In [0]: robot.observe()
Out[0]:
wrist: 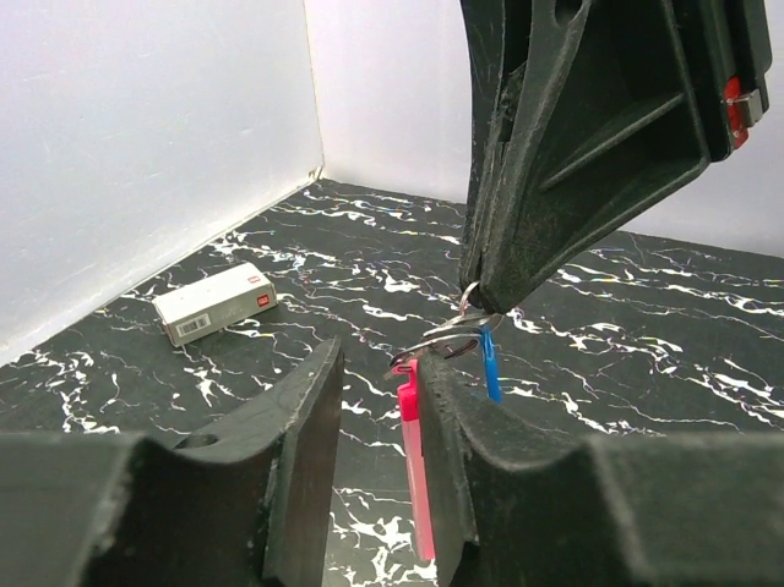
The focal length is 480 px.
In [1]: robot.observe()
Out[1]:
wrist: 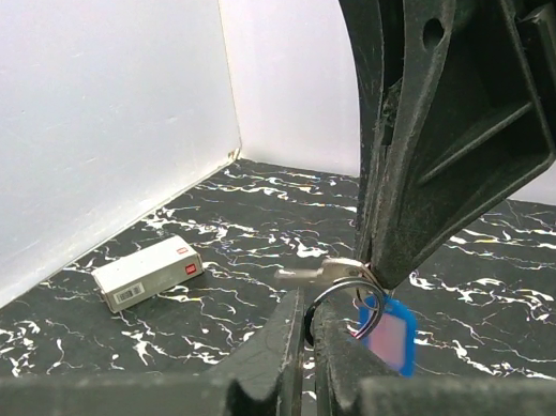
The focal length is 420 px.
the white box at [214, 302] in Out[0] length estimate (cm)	11
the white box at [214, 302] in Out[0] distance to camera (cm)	48
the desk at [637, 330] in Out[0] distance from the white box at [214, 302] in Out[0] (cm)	41
